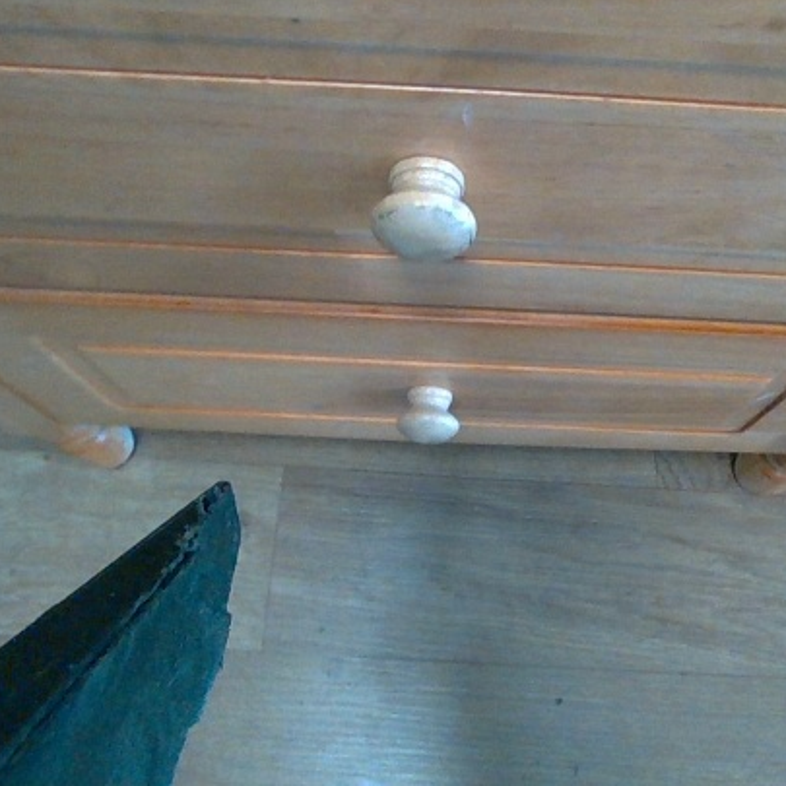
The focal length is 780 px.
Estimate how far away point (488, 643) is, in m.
0.448
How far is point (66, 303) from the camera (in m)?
0.255
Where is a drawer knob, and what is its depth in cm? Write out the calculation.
Location: (424, 222)
Edges: (413, 157), (430, 260)
Size in pixels = √((430 − 413)² + (260 − 157)²) = 104 px
Real size ≈ 2.4 cm
Distance = focal length × real size ÷ size in pixels = 780 × 2.4 ÷ 104 = 18.0 cm
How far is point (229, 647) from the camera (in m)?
0.440
